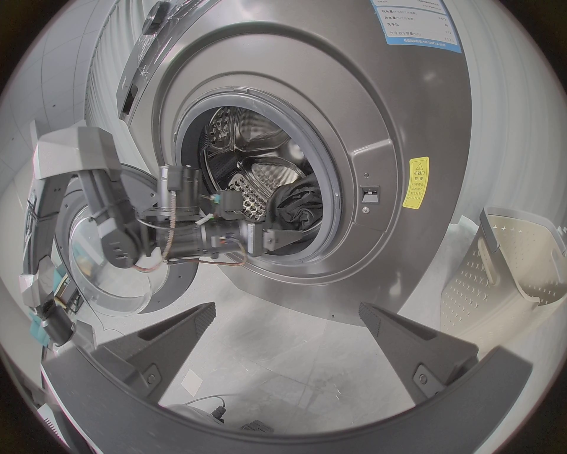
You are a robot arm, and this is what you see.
Prompt: Depth estimate for the surface at (246, 273), please. A rough figure will do. Don't use digits.
Response: forty-six centimetres

Prompt: So how far is the surface at (310, 277) from the surface at (309, 181)? A rough figure will do. Don't use digits.
Response: twenty-three centimetres

Prompt: I want to know how far the surface at (351, 223) is from the camera. A rough figure will do. Don't use digits.
Response: nineteen centimetres

Prompt: Work out how far the surface at (309, 181) is from the camera's viewpoint. A rough figure will do. Don't use digits.
Response: thirty-eight centimetres

Prompt: Range to the surface at (211, 277)? A rough figure will do. Don't use digits.
Response: seventy-eight centimetres

